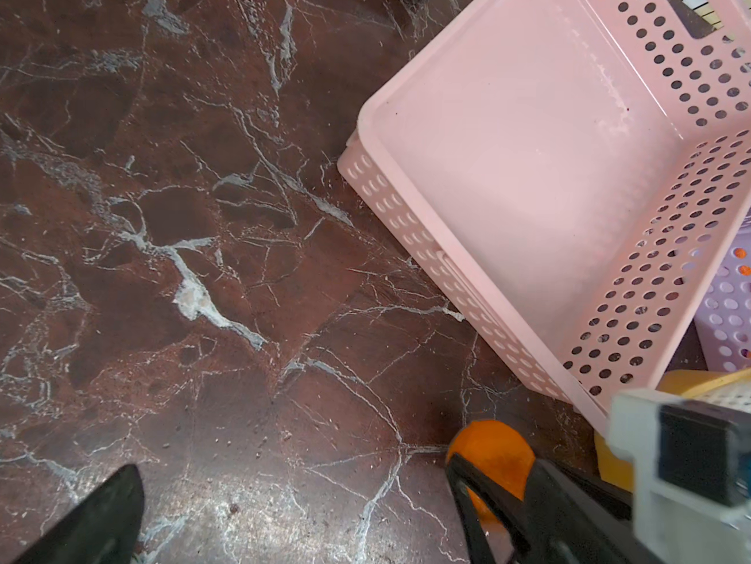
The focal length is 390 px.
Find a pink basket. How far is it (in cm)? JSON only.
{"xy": [561, 154], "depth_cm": 35.3}
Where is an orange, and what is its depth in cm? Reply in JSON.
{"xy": [492, 446], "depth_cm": 25.8}
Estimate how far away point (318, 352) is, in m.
0.277
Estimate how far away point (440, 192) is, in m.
0.313
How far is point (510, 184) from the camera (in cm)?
33.4
